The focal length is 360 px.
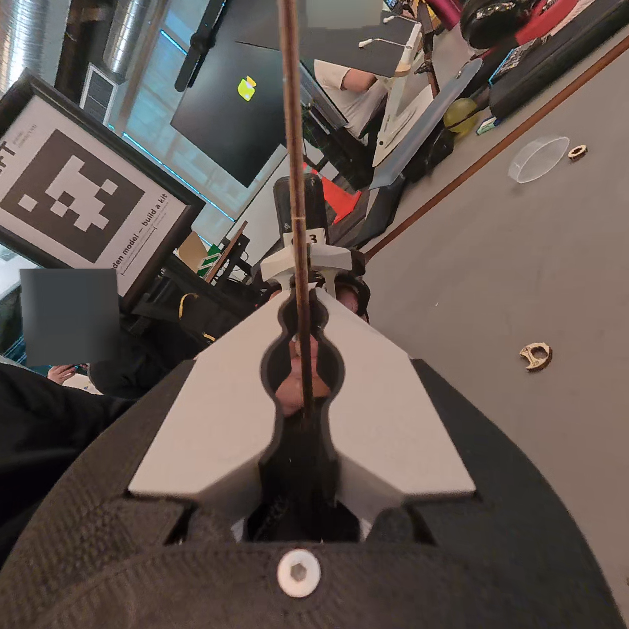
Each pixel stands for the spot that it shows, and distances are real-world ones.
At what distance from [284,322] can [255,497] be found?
53 mm

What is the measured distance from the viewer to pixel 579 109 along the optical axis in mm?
340

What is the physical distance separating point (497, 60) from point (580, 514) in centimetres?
59.6

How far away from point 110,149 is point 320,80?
65.88 inches

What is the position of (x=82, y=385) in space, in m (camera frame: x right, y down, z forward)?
(-1.376, 0.423, 2.052)

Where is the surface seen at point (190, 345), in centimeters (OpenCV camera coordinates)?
(-51.0, 12.7, 143.5)

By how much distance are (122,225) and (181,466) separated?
2.123 feet

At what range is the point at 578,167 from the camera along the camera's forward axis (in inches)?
11.49

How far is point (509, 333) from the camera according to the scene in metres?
0.245

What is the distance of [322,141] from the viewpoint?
2.036 metres

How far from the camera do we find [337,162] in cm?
206.8

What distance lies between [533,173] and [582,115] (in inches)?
2.64

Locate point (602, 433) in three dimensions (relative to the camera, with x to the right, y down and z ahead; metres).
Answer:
(0.132, 0.055, 0.167)

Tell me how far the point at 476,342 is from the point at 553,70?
13.11 inches

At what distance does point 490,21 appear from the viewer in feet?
1.679

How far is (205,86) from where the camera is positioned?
11.077 feet

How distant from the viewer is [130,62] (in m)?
4.101

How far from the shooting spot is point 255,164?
3.755 m
